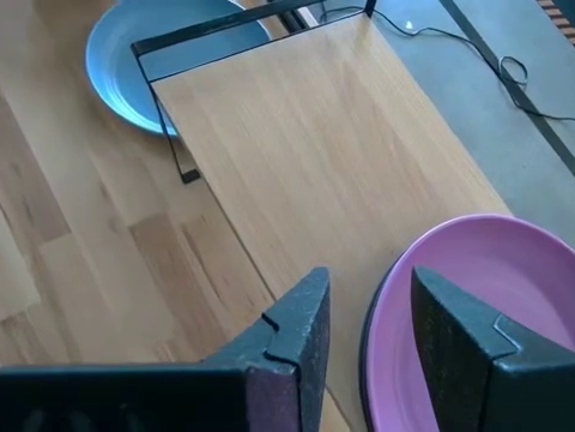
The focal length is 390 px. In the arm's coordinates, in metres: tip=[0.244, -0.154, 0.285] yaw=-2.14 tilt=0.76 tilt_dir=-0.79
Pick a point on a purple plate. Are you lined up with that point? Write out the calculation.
Purple plate: pixel (501, 257)
Going straight down, the gripper lands at: (285, 346)
Offset right in the picture ≈ 0.133 m
Offset up in the picture ≈ 0.052 m
Picture right, in the arm's axes = (cos(yaw), sin(yaw)) = (cos(-2.14), sin(-2.14)) = (-0.539, -0.842)
Picture up, in the arm's axes = (-sin(yaw), cos(yaw)) = (0.842, -0.539)
Move = offset right × picture right + offset up × picture up = 0.133 × (-0.539, -0.842) + 0.052 × (0.842, -0.539) = (-0.028, -0.140) m
Goal = tip + move = (0.244, -0.154) + (-0.028, -0.140) = (0.216, -0.294) m
Length of the move = √((-0.028)² + (-0.140)²) = 0.143 m
Lined up (within 0.02 m)? 0.143 ≥ 0.02, so no
